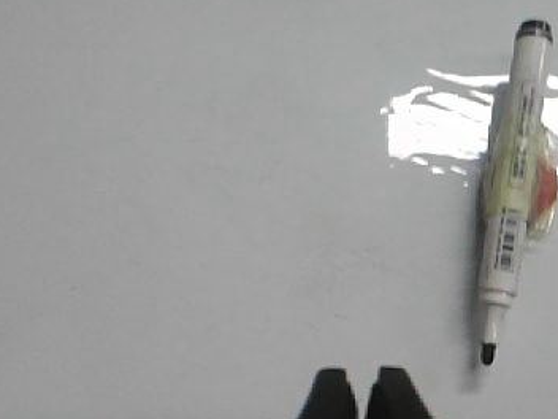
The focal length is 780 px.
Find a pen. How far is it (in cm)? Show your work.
Position in the image: (520, 176)
Endpoints: (481, 192), (555, 193)
Apparent span = sqrt((555 - 481)^2 + (193 - 192)^2) = 74 px
Actual span ≈ 3.1 cm
Distance from the camera = focal length * actual span / apparent span = 780 * 3.1 / 74 = 32.7 cm
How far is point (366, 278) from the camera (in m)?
0.31
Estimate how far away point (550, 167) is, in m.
0.32
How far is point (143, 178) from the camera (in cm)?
32.6
